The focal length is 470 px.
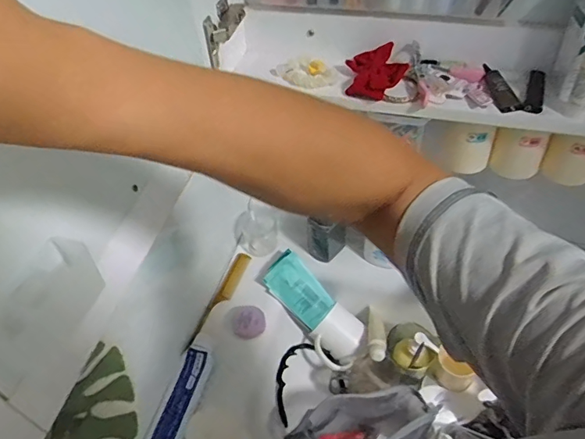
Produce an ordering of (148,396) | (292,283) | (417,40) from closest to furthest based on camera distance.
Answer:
(417,40) < (148,396) < (292,283)

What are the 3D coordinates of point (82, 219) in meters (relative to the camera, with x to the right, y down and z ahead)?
(-0.163, 0.000, 0.365)

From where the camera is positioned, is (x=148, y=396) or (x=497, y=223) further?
(x=148, y=396)

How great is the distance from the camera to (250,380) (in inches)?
29.79

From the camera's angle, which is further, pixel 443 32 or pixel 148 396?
pixel 148 396

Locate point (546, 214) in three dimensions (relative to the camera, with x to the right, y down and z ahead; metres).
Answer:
(0.433, -0.009, 0.802)

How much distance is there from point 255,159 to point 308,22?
46.3cm

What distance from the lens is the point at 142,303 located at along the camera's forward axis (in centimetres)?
68.9

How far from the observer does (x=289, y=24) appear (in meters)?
0.641

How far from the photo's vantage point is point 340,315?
2.811 feet

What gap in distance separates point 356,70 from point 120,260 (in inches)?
15.46

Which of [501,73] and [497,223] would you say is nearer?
[497,223]

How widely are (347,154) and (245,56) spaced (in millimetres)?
492

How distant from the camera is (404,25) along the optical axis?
0.600m

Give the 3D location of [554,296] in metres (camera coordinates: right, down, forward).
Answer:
(0.127, 0.037, 0.229)

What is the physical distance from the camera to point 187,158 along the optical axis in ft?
0.725

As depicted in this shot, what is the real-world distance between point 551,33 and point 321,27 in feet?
0.910

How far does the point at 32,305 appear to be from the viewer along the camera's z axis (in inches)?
12.57

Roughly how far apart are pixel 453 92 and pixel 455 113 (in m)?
0.029

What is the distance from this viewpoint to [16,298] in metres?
0.304

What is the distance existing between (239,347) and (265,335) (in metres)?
0.073

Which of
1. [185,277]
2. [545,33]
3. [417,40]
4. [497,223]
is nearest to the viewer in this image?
[497,223]

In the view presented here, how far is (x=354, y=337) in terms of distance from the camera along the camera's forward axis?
82.6cm
